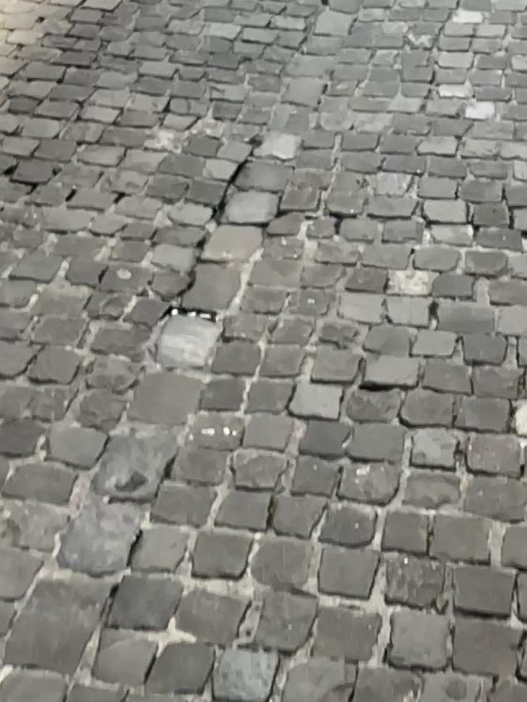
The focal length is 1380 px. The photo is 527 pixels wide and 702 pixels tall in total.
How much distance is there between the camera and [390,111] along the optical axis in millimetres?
3410

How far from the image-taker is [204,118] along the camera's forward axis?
11.1ft

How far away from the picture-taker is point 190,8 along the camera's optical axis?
3.95 meters

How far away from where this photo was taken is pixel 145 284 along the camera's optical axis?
279cm

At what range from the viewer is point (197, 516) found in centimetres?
223

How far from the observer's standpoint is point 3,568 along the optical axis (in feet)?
7.04

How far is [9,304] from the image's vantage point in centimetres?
271

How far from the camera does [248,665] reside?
1984 millimetres

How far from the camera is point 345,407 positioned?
2.46 metres

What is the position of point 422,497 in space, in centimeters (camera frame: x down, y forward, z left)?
(23, 226, -26)
